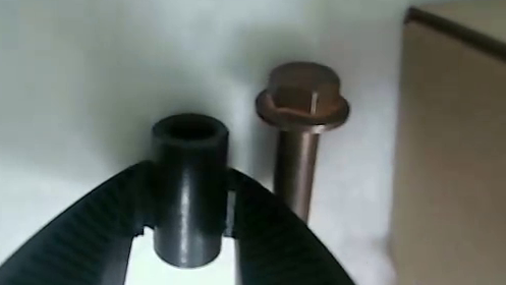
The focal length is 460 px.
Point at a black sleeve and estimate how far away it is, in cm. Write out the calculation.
Position in the image: (188, 218)
Edges: (190, 113), (190, 268)
Apparent size = 268 - 113 = 155 px
True size ~ 4.4 cm
Depth = focal length * true size / apparent size = 460 * 4.4 / 155 = 13.1 cm
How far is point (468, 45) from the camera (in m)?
0.10
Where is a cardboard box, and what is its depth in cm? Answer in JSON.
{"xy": [456, 177], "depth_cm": 11.9}
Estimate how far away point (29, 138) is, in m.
0.14
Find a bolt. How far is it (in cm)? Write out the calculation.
Position in the image: (302, 137)
Edges: (274, 180), (319, 64)
Apparent size = sqrt((319 - 274)**2 + (180 - 64)**2) = 124 px
True size ~ 3.6 cm
Depth = focal length * true size / apparent size = 460 * 3.6 / 124 = 13.4 cm
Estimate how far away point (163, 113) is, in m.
0.14
